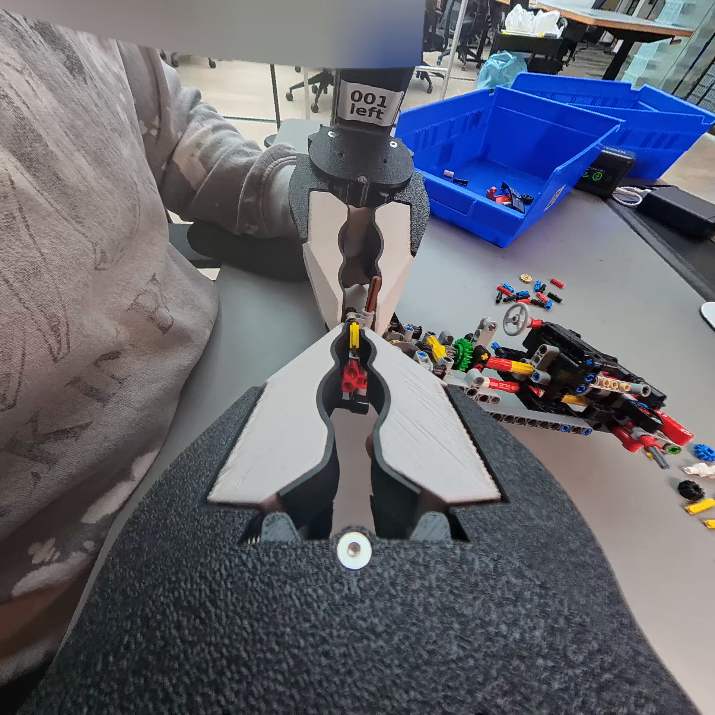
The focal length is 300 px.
more distant: the spot at pixel (x=603, y=16) or the spot at pixel (x=670, y=534) - the spot at pixel (x=603, y=16)
depth at the spot at pixel (x=272, y=131) - 244.7 centimetres
the spot at pixel (x=559, y=238) z distance from camera - 42.9 centimetres
range to the spot at pixel (x=196, y=431) - 22.4 centimetres
range the spot at pixel (x=559, y=238) to the spot at pixel (x=670, y=534) - 37.6 centimetres
which nearer the spot at pixel (x=467, y=324) vs the spot at pixel (x=321, y=104) - the spot at pixel (x=467, y=324)
